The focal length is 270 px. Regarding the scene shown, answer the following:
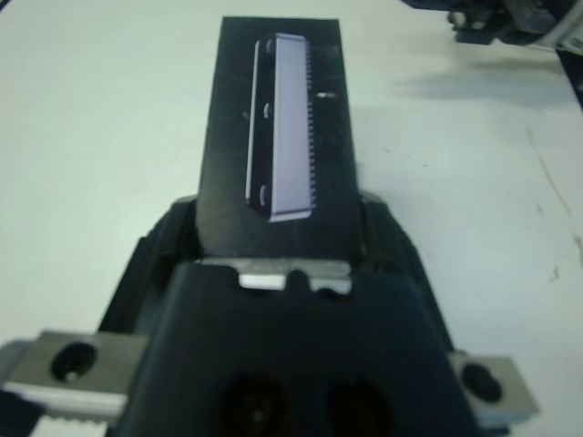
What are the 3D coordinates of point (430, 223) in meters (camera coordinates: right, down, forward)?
(0.118, 0.003, 0.204)

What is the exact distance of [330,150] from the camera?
0.101 metres

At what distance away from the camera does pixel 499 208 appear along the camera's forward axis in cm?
20.3

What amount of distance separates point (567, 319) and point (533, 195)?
9.2 cm

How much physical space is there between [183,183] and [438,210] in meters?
0.216

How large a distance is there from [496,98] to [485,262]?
164mm

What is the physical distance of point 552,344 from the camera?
0.162 meters

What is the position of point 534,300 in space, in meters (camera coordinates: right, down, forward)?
(0.171, 0.054, 0.174)

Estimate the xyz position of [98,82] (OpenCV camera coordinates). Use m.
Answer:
(-0.214, -0.167, 0.324)

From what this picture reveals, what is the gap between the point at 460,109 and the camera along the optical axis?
0.245 m

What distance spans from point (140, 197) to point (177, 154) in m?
0.054

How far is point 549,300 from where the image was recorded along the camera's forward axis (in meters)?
0.172

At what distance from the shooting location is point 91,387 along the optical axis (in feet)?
0.149

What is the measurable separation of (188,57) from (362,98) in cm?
21.3

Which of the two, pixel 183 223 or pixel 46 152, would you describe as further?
pixel 46 152

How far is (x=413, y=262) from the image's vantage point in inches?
3.05

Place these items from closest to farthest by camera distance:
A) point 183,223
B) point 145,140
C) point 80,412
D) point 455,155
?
point 80,412, point 183,223, point 455,155, point 145,140

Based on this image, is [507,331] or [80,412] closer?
[80,412]

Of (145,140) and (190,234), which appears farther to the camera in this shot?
(145,140)

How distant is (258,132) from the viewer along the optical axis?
4.10 inches

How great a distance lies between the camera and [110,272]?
218mm

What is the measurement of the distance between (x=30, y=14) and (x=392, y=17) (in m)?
0.579

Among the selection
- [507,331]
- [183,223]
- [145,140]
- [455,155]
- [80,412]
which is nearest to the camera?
[80,412]
